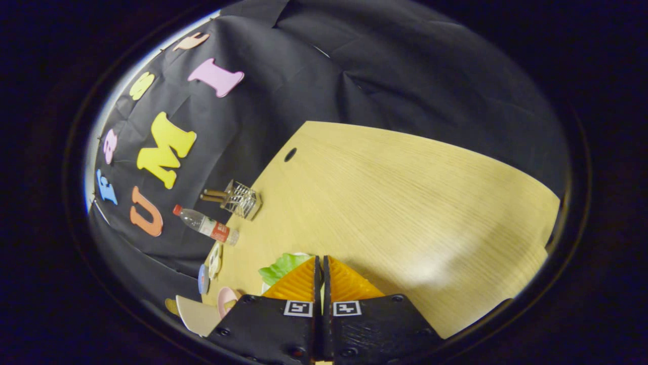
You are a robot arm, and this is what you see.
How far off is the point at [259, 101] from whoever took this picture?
That's 60.9 centimetres.
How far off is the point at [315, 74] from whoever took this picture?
That's 61.6 centimetres.
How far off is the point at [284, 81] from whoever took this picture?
That's 59.3 centimetres.
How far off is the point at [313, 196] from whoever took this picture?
That's 27.7 centimetres.
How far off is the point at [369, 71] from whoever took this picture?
That's 49.5 centimetres.
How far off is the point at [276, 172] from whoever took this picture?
That's 47.7 centimetres.
